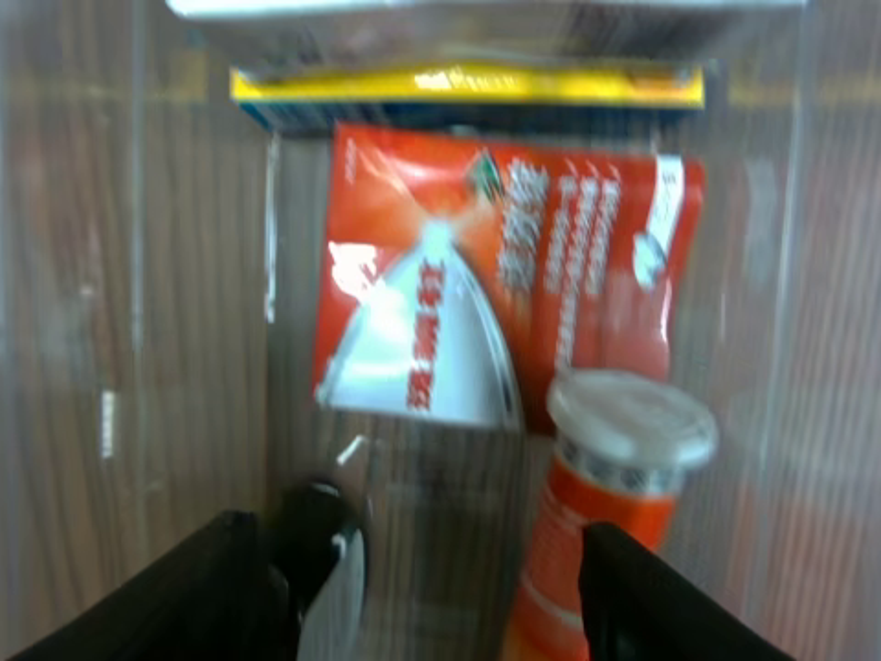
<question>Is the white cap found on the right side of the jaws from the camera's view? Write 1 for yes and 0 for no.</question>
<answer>1</answer>
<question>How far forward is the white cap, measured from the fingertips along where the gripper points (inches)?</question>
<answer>1.2 in or so.</answer>
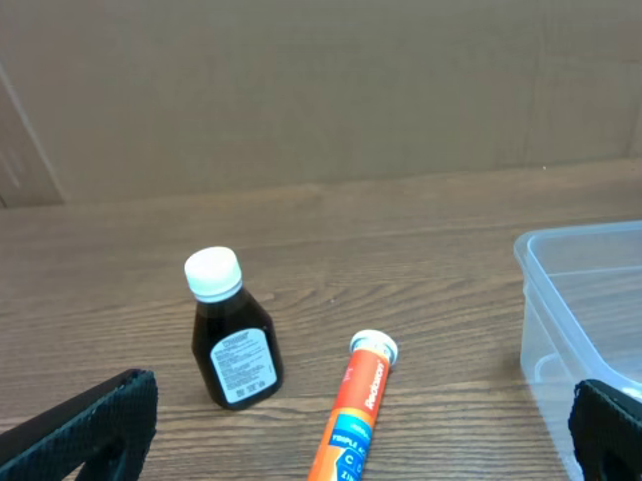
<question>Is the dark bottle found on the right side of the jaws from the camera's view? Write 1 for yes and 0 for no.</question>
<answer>0</answer>
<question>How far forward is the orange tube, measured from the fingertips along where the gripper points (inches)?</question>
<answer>3.8 in or so.</answer>
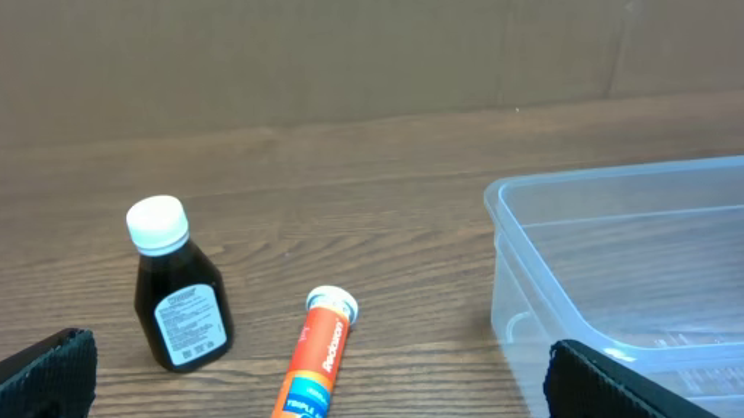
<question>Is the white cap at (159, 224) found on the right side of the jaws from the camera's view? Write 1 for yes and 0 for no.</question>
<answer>0</answer>
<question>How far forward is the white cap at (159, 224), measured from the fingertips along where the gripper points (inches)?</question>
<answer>5.8 in or so.</answer>
